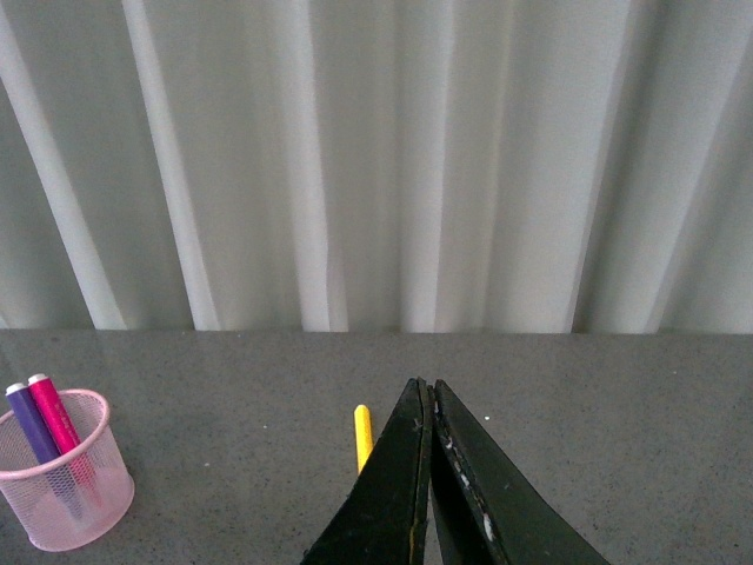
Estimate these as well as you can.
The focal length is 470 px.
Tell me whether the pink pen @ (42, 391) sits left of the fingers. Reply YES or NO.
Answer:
YES
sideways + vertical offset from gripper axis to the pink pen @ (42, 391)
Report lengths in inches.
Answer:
left: 10.9; down: 7.4
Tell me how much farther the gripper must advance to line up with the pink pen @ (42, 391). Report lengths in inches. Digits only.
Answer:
8.0
